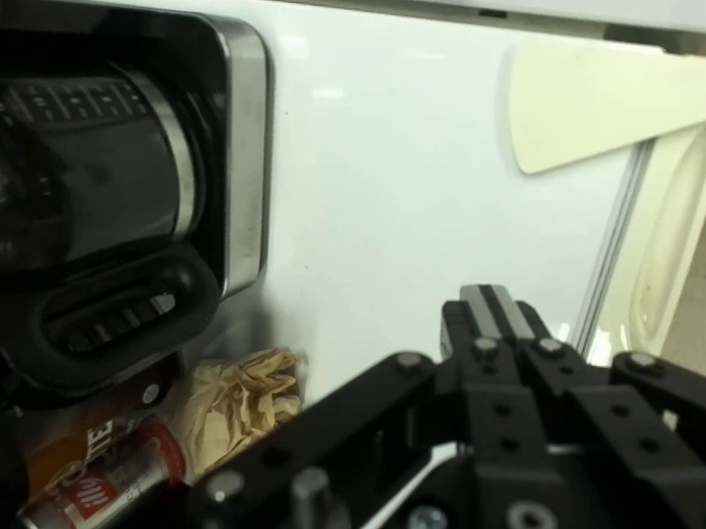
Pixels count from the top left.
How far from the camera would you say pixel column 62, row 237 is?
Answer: approx. 11.6 in
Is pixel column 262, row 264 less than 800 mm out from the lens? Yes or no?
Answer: yes
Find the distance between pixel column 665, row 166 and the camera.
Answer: approx. 11.1 in
